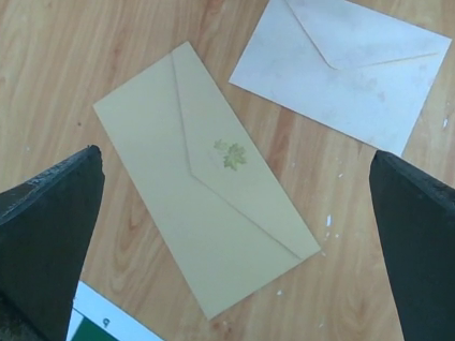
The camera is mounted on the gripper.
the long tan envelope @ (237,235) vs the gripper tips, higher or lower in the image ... lower
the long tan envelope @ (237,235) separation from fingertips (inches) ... 10.1
